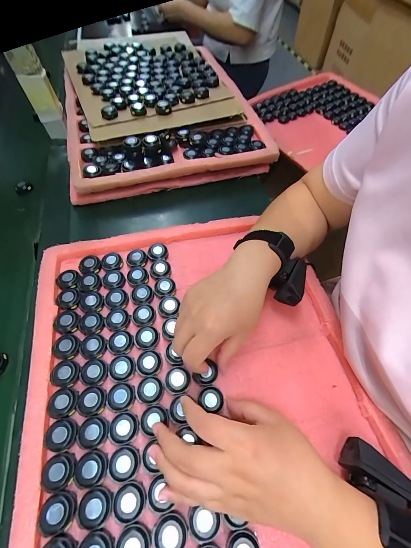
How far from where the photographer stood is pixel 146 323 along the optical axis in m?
0.326

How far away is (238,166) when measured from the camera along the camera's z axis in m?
0.480

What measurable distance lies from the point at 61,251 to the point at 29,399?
0.645 feet

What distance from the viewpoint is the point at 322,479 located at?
0.202 m

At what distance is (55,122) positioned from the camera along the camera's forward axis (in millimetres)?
528

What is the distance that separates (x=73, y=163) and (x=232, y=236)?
12.22 inches

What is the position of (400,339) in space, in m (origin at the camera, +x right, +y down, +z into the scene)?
(0.178, 0.060, 0.233)

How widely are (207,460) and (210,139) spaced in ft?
1.603

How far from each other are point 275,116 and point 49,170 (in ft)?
2.113

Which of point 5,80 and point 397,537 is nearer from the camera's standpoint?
point 397,537

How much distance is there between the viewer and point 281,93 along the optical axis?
81.0cm

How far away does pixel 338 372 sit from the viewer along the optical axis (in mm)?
311

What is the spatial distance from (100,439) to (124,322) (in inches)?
4.93

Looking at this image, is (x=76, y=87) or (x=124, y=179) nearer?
(x=124, y=179)

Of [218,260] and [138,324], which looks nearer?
[138,324]

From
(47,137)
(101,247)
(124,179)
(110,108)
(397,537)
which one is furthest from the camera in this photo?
(47,137)

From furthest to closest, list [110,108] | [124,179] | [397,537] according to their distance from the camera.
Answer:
[110,108], [124,179], [397,537]

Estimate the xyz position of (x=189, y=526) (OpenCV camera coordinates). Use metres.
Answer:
(-0.014, 0.226, 0.229)

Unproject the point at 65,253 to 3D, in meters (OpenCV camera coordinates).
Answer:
(-0.206, -0.030, 0.376)

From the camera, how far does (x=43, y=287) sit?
345 millimetres

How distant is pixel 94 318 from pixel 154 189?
263 millimetres

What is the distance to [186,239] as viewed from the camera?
0.405 metres

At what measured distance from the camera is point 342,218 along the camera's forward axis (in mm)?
368
